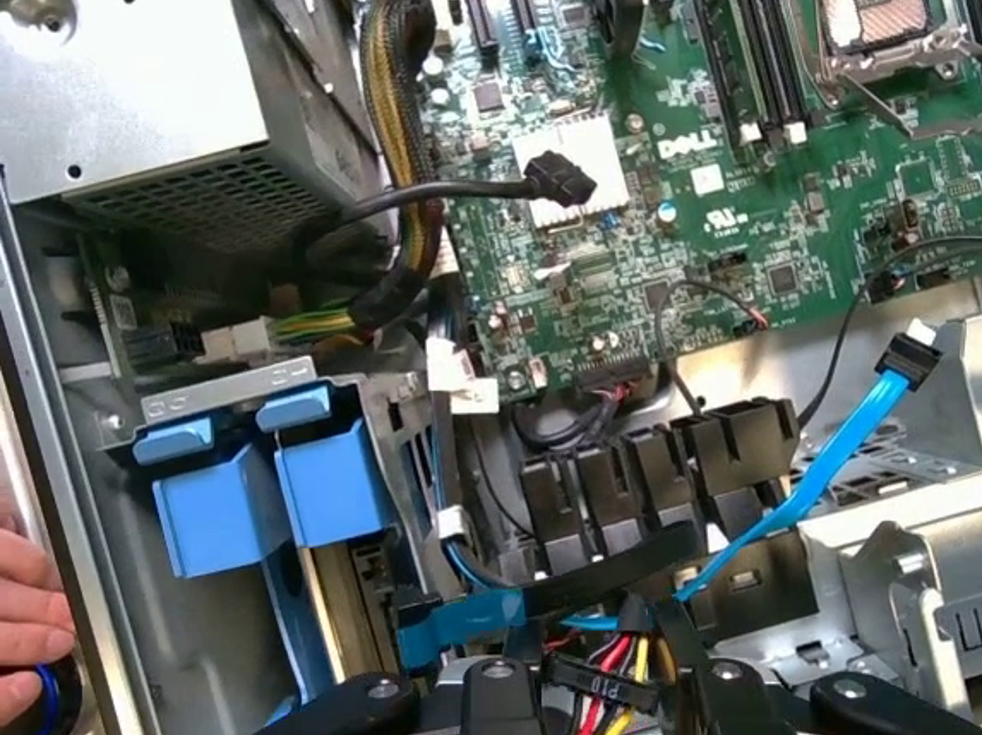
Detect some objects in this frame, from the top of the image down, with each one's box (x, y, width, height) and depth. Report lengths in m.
1. black power connector cable: [305, 151, 291, 116], 0.248 m
2. blue plastic drive bracket: [255, 385, 76, 48], 0.166 m
3. blue plastic drive bracket: [132, 416, 82, 50], 0.164 m
4. blue plastic drive bracket: [276, 420, 116, 128], 0.172 m
5. blue plastic drive bracket: [153, 445, 137, 132], 0.172 m

